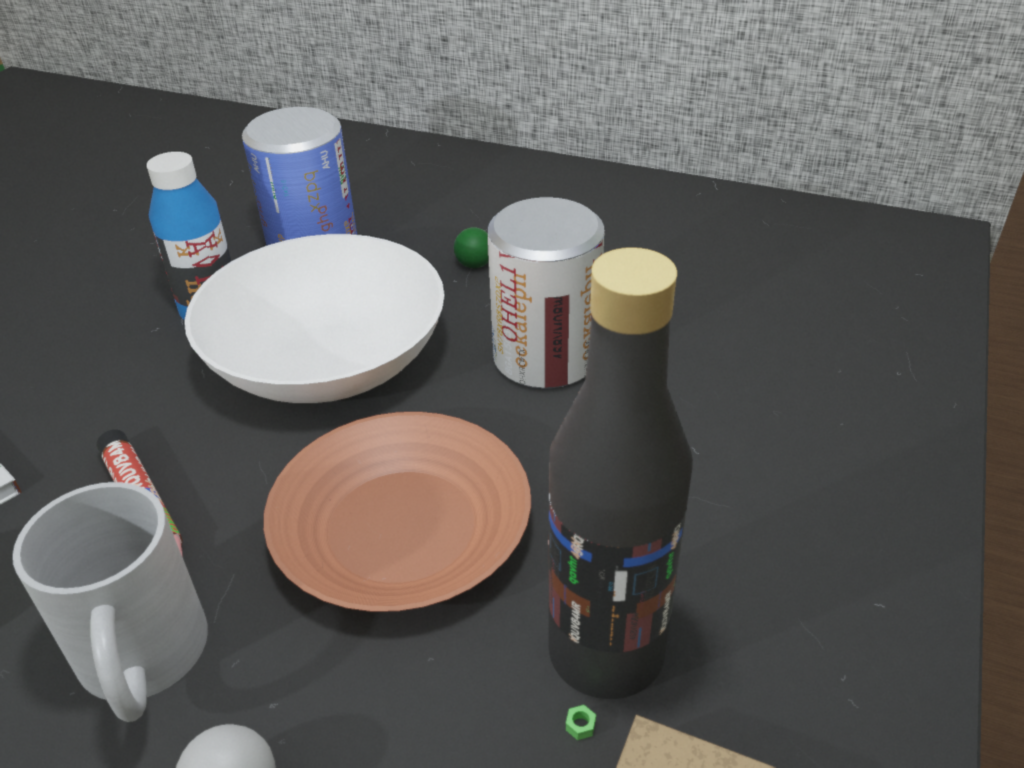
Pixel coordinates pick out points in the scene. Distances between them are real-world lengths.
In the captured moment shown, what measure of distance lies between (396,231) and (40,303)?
0.29 meters

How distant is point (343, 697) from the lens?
1.525ft

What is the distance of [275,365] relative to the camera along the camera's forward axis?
65.9 cm

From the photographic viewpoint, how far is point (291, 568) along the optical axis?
1.635ft

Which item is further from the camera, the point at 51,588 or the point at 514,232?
the point at 514,232

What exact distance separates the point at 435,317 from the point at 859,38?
41.6cm

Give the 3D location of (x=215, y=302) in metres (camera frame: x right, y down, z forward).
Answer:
(-0.209, -0.057, 0.661)

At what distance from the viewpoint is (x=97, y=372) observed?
664 millimetres

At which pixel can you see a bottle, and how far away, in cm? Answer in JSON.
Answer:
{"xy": [618, 488], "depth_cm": 36.8}

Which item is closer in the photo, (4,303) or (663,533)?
(663,533)

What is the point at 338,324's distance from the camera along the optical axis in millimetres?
694

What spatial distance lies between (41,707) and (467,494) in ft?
0.81

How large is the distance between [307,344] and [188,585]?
24.6 centimetres

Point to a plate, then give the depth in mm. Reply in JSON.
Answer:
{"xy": [397, 511], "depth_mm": 552}

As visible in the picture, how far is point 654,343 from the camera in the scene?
339 millimetres

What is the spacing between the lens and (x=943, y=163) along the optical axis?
2.546ft

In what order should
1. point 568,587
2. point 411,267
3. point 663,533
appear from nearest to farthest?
1. point 663,533
2. point 568,587
3. point 411,267

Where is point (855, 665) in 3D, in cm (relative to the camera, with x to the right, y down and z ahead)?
(17.3, 14.2, 47.2)

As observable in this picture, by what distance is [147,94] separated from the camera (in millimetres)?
1034
